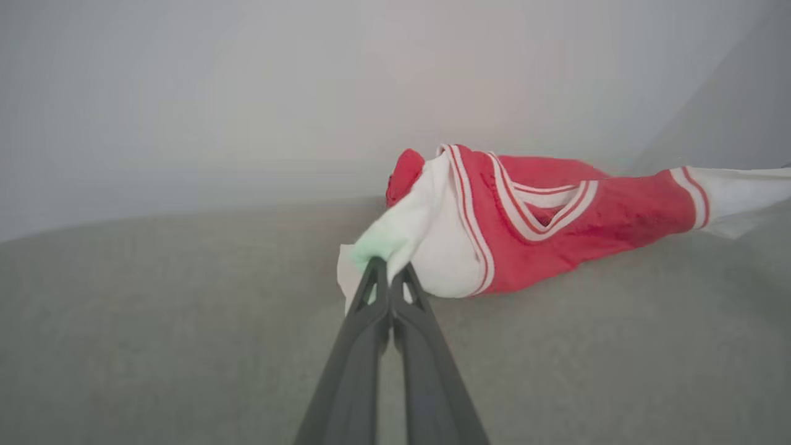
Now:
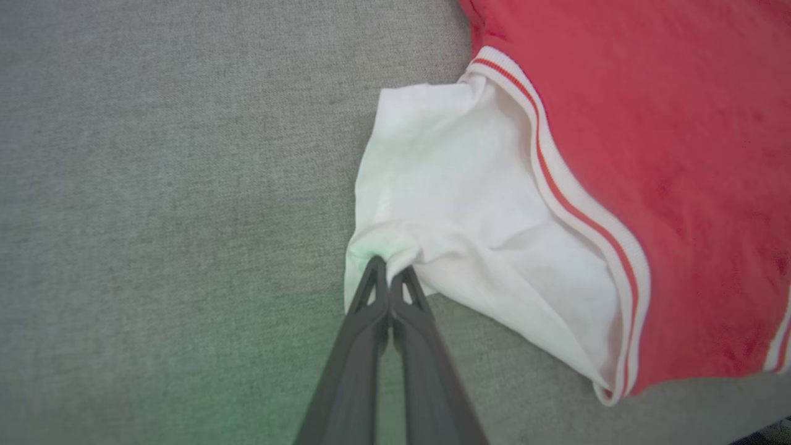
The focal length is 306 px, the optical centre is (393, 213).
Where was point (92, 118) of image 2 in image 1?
out of view
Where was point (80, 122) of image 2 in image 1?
out of view
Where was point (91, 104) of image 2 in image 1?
out of view
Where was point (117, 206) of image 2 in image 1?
out of view
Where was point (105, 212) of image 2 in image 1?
out of view
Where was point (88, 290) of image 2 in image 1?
out of view
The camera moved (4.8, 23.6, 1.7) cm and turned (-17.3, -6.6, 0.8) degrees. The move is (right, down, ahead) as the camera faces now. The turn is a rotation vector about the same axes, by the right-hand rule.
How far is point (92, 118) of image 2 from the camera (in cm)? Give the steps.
Match in image 1: out of view, so can't triangulate
Estimated depth ≈ 12.3 cm
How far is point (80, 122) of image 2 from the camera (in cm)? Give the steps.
Match in image 1: out of view, so can't triangulate
Estimated depth ≈ 12.2 cm
